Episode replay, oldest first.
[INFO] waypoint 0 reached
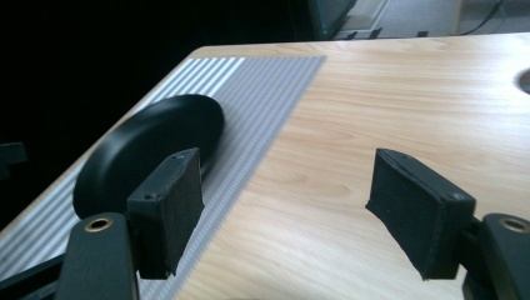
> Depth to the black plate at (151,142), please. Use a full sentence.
In this image, the depth of the black plate at (151,142) is roughly 15.3 in.
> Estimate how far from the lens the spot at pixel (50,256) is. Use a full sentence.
Seen from the camera, the spot at pixel (50,256) lies at a depth of 12.3 in.
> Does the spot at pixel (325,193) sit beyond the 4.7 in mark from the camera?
yes
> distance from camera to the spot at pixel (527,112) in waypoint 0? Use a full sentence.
From the look of it, the spot at pixel (527,112) in waypoint 0 is 9.2 in from the camera.
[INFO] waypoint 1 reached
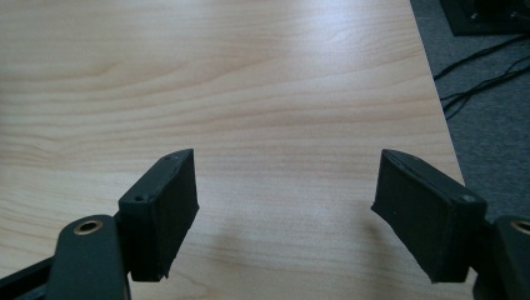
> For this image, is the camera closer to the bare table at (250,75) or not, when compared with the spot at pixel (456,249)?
no
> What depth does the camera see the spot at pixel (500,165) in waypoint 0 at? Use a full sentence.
From the lens, the spot at pixel (500,165) in waypoint 0 is about 8.3 in away.
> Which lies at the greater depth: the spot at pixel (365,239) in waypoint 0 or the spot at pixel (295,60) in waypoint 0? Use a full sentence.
Between the spot at pixel (365,239) in waypoint 0 and the spot at pixel (295,60) in waypoint 0, the one lying at greater depth is the spot at pixel (295,60) in waypoint 0.
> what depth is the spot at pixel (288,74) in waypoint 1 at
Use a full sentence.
Looking through the camera, the spot at pixel (288,74) in waypoint 1 is about 6.4 in away.
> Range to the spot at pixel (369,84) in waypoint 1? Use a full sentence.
The depth of the spot at pixel (369,84) in waypoint 1 is 5.9 in.
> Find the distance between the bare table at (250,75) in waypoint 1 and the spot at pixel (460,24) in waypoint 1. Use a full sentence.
Measured point to point, the bare table at (250,75) in waypoint 1 and the spot at pixel (460,24) in waypoint 1 are 54.7 in apart.
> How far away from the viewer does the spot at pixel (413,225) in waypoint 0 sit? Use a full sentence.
The estimated depth of the spot at pixel (413,225) in waypoint 0 from the camera is 3.0 in.
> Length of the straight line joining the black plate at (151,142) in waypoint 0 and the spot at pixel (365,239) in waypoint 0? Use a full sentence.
The vector from the black plate at (151,142) in waypoint 0 to the spot at pixel (365,239) in waypoint 0 has a length of 12.2 in.
